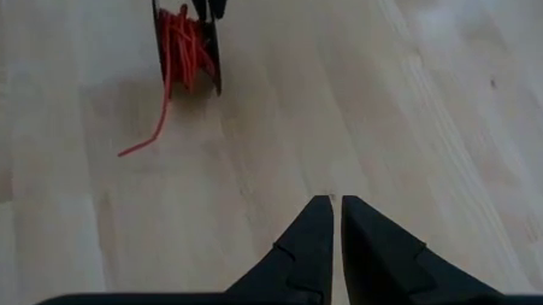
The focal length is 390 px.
what is distance of the spot at (17, 94) to the camera
Give it in centimeters.
26.5 centimeters.
I need the actual distance from the spot at (334, 139) to the spot at (474, 216), not the on-screen one. Give it in centimeters.
11.4 centimeters.
Compute the norm of the vector from the spot at (334, 71) to the spot at (269, 160). Give it in centimeters.
9.0 centimeters.
The spot at (334, 71) — depth (centimeters)?
29.9 centimeters.
Does the spot at (193, 282) or the spot at (334, 139) sit farther from the camera?
The spot at (334, 139).
Is the spot at (474, 216) less than 10 centimeters away from where the picture was taken? Yes or no?
No.
